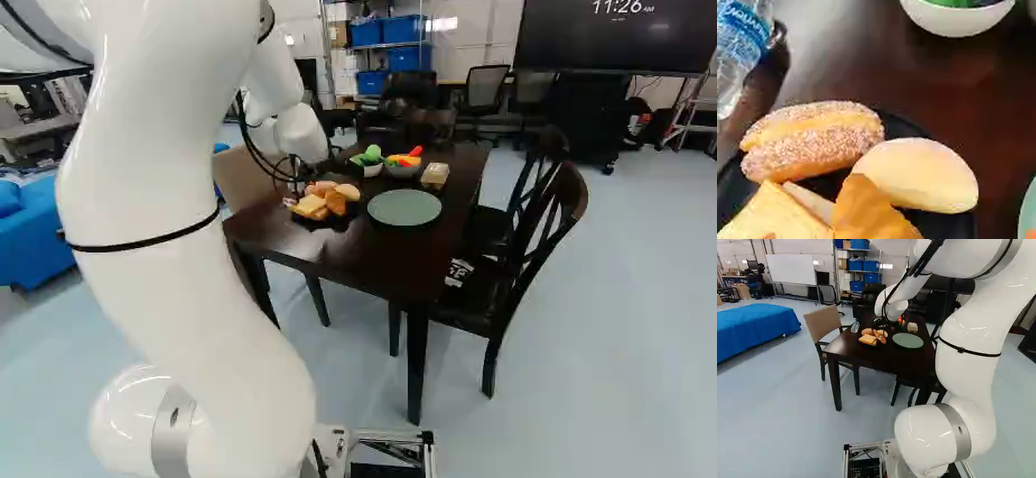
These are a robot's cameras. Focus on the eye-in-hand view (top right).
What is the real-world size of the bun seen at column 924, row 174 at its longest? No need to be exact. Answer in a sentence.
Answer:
The span of the bun seen at column 924, row 174 along its longest direction is 11 centimeters.
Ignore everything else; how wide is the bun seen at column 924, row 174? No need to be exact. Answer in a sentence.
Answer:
Side to side, the width of the bun seen at column 924, row 174 is about 6 centimeters.
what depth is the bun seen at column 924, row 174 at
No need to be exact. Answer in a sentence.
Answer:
The z-distance from the camera to the bun seen at column 924, row 174 is 26 centimeters.
